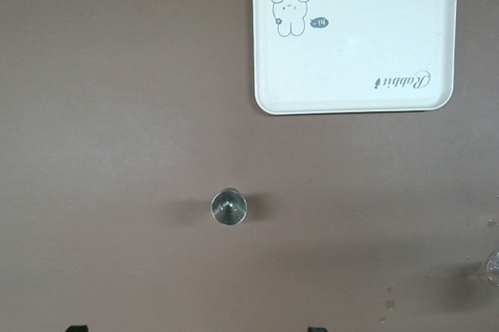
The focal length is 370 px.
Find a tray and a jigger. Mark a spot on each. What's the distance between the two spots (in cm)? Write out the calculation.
Tray: at (353, 72), depth ≈ 58.2 cm
Jigger: at (228, 206), depth ≈ 59.8 cm
Gap in the image plane ≈ 29.1 cm
Depth gap = 59.8 − 58.2 = 1.6 cm
Total distance = √(gap in the image plane² + depth gap²) = √(29.1² + 1.6²) = 29.1 cm
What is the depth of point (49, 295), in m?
0.638
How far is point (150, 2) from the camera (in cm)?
58.0
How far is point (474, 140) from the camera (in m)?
0.589
